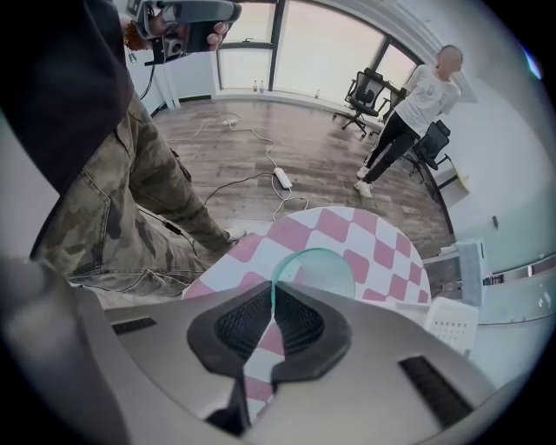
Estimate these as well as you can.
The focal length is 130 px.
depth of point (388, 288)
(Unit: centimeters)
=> 27.3 cm
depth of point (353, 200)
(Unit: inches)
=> 50.5 in
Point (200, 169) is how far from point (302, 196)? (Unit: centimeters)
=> 106.4 cm
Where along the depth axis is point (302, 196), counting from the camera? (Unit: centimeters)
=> 121.1 cm
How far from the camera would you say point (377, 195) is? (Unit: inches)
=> 53.9 in
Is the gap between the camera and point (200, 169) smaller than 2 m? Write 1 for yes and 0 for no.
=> 1
